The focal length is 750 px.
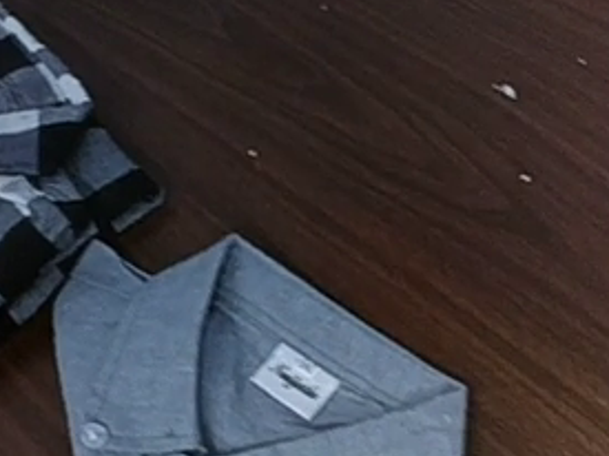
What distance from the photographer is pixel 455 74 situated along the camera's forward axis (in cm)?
40.3

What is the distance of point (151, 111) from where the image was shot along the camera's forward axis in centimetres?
43.0

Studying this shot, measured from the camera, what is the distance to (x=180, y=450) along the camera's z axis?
0.31 m

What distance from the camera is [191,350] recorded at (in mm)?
321

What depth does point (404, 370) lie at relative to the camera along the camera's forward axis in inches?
12.86

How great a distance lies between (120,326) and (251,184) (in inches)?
4.00

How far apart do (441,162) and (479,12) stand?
0.352ft

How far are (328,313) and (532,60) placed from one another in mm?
182

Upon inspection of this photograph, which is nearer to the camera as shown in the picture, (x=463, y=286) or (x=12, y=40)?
(x=463, y=286)

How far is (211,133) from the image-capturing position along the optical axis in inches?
16.26

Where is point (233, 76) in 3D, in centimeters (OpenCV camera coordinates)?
(-4.1, -8.8, 43.1)

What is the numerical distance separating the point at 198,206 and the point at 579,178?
19.7 cm

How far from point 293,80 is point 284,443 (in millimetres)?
209

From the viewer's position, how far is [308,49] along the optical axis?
0.43 metres

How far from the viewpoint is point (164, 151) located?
0.41 meters

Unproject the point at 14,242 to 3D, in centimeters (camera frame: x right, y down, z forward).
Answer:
(-14.5, 0.8, 35.8)

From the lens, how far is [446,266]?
0.35 meters

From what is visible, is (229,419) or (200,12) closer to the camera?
(229,419)

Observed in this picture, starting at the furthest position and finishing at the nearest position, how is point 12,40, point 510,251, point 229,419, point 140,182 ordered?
point 12,40 > point 140,182 > point 510,251 > point 229,419

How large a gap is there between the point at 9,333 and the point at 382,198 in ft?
0.68

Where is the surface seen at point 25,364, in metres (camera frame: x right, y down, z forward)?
(-0.144, 0.072, 0.367)

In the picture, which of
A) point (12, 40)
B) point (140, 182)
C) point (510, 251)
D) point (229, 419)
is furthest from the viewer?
point (12, 40)

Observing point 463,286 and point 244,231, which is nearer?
point 463,286
